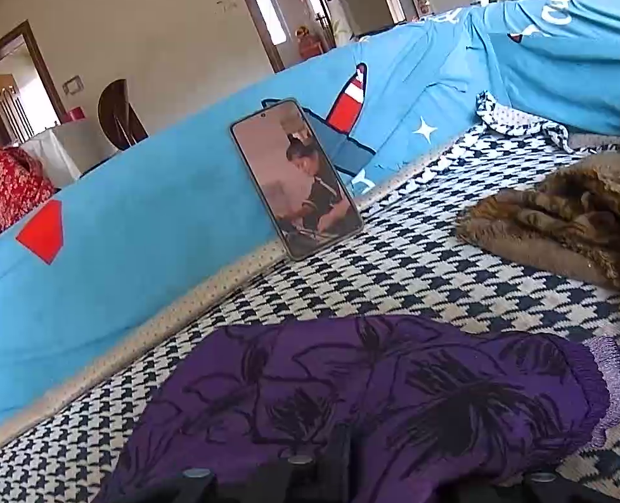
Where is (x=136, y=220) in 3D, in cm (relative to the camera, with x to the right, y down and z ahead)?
(-17.5, -3.6, 45.5)

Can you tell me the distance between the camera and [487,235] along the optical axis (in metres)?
0.33

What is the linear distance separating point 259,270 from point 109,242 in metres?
0.16

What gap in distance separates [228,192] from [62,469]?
0.30 meters

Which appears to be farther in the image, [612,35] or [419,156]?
[419,156]

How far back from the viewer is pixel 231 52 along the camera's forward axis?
12.059 feet

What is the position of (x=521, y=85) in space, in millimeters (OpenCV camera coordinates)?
(240, -206, 498)

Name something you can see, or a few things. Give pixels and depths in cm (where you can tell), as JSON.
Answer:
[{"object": "sofa seat", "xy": [432, 269], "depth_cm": 33.9}, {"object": "folded garment", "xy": [369, 389]}]

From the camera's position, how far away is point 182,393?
21.9 centimetres

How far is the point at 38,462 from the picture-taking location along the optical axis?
0.33 metres

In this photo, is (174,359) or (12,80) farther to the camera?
(12,80)

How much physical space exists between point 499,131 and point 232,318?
364 millimetres

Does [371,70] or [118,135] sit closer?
[371,70]

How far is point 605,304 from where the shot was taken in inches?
9.17

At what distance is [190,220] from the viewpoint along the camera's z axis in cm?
46.7

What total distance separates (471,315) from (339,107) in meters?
0.31

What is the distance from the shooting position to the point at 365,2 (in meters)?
1.96

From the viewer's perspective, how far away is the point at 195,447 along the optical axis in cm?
18.4
